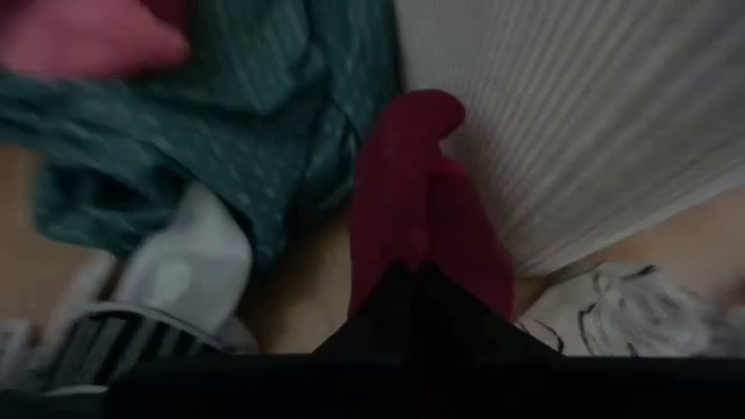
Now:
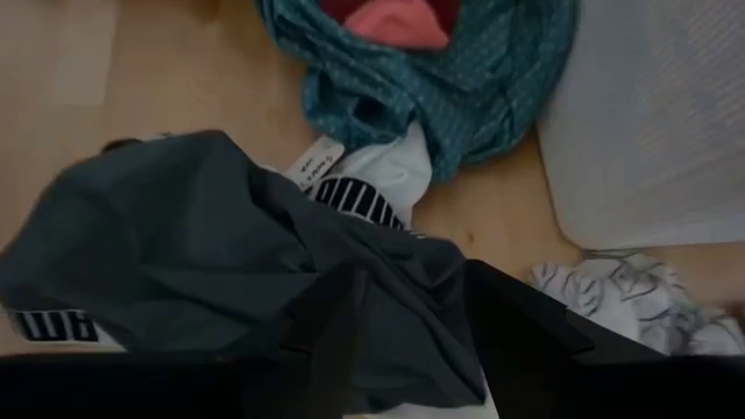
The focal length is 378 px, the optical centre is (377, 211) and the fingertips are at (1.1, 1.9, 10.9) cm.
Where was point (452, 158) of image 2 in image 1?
[262, 219]
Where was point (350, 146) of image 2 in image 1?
[122, 249]
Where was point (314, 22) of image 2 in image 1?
out of view
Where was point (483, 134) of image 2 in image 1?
[321, 166]
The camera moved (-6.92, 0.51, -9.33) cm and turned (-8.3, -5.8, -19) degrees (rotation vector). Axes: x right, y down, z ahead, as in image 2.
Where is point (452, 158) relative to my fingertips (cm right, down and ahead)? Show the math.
Match in image 1: (262, 219)
Lens distortion: small
Corrected for the turn = (262, 219) rotated by (8.3, 5.8, 19) degrees = (313, 134)
Parallax in x = 313 - 452 = -139 px
Pixels from centre = 313 - 377 = -64 px
Depth = (focal length * move right - pixels from centre * move ahead) / parallax = (378 * (-6.92) - (-64) * (-9.33)) / (-139) = (-2615.76 - 597.12) / (-139) = -3212.88 / (-139) = 23.1 cm
Right of the camera = (x - centre x) * depth / focal length = (452 - 377) * 23.1 / 378 = 4.6 cm
Down from the camera = (y - centre y) * depth / focal length = (158 - 211) * 23.1 / 378 = -3.2 cm
From the fingertips = (right, down, depth) - fingertips = (4.6, -3.2, 23.1) - (1.1, 1.9, 10.9) = (3.5, -5.1, 12.2) cm
Between the fingers? no
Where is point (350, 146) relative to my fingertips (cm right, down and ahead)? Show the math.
Match in image 1: (122, 249)
Lens distortion: small
Corrected for the turn = (122, 249) rotated by (8.3, 5.8, 19) degrees = (181, 120)
Parallax in x = 181 - 350 = -169 px
Pixels from centre = 181 - 377 = -196 px
Depth = (focal length * move right - pixels from centre * move ahead) / parallax = (378 * (-6.92) - (-196) * (-9.33)) / (-169) = (-2615.76 - 1828.68) / (-169) = -4444.44 / (-169) = 26.3 cm
Right of the camera = (x - centre x) * depth / focal length = (350 - 377) * 26.3 / 378 = -1.9 cm
Down from the camera = (y - centre y) * depth / focal length = (146 - 211) * 26.3 / 378 = -4.5 cm
From the fingertips = (right, down, depth) - fingertips = (-1.9, -4.5, 26.3) - (1.1, 1.9, 10.9) = (-3.0, -6.4, 15.4) cm
Between the fingers? no
